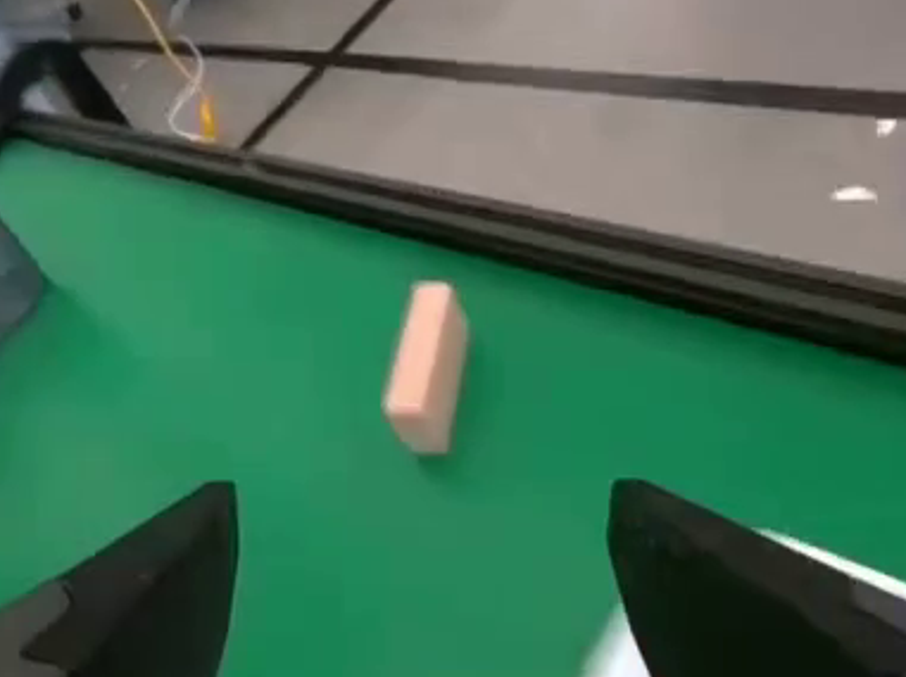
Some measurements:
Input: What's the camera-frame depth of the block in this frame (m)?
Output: about 0.295 meters
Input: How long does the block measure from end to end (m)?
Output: about 0.067 meters
